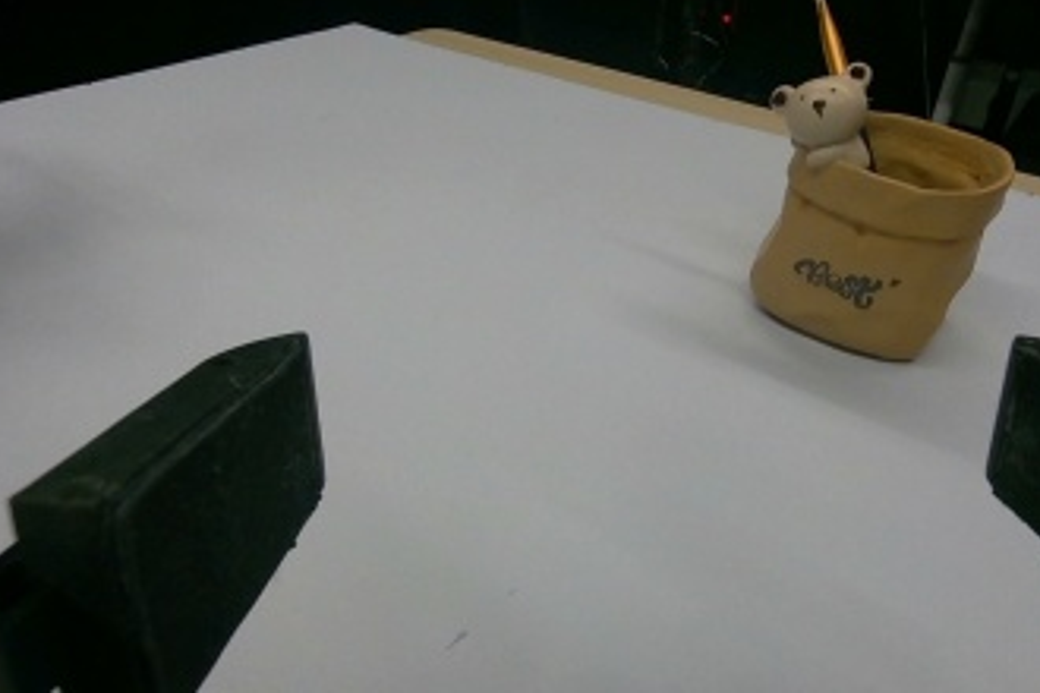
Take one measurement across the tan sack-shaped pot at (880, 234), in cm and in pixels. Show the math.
Physical size ≈ 7.1 cm
Opposite edges: (793, 152), (984, 227)
Size in the image = √((984 - 793)² + (227 - 152)²) = 205 px
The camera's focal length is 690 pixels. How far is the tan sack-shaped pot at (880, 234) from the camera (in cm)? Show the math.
Distance from the camera = focal length · physical size / size in the image = 690 · 7.1 / 205 = 23.9 cm
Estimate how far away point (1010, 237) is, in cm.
35.7
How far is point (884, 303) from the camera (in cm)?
25.8
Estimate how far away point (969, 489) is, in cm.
22.5
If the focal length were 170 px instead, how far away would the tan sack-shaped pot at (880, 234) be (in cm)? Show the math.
Distance from the camera = focal length · physical size / size in the image = 170 · 7.1 / 205 = 5.9 cm
